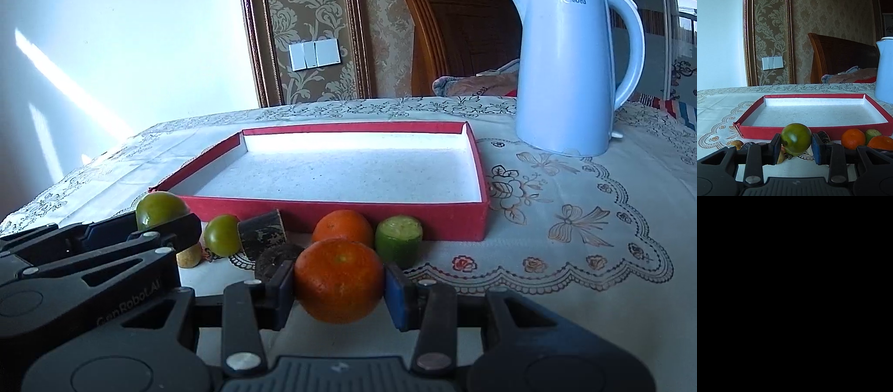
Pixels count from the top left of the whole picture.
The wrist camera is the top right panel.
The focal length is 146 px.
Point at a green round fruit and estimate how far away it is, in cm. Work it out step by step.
Position in the image: (796, 140)
Endpoints: (790, 123), (803, 152)
Apparent size = √((803 - 790)² + (152 - 123)²) = 32 px
True size ≈ 3.2 cm
Distance = focal length × true size / apparent size = 146 × 3.2 / 32 = 14.6 cm
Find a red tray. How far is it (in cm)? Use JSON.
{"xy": [833, 132], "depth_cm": 24.6}
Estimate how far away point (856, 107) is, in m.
0.40
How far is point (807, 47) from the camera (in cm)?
130.3
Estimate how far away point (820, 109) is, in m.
0.40
